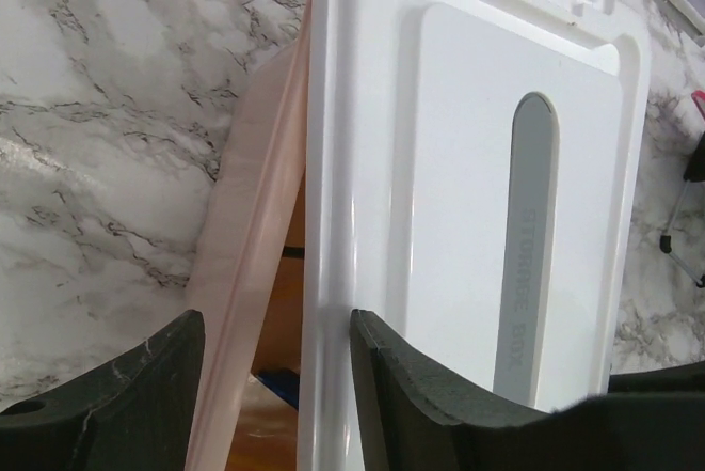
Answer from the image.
Depth-wise, along the approach, the lid @ x=478, y=96 lies in front of the fingers by 7.6 centimetres.
From the hand's current position, the lid @ x=478, y=96 is to the right.
